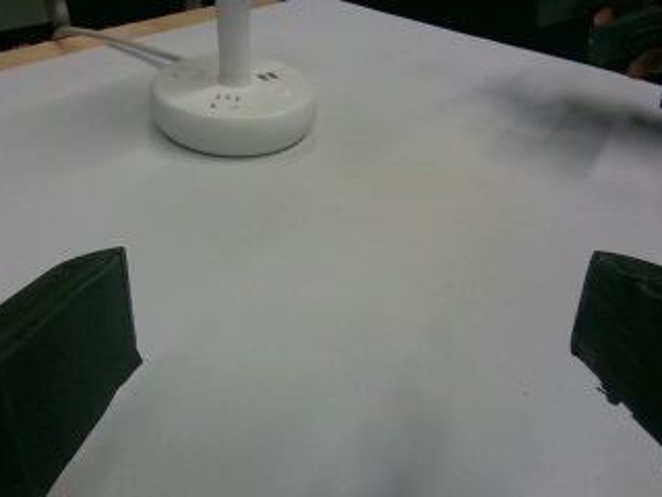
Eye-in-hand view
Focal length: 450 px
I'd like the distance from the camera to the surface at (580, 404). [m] 0.185 meters.
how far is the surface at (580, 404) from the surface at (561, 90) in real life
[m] 0.376 meters.
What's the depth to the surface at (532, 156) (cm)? 34.6 centimeters.
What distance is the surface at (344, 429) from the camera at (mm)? 164 millimeters.
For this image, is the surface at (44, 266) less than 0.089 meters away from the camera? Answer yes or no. No.
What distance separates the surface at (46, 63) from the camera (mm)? 378 millimeters.
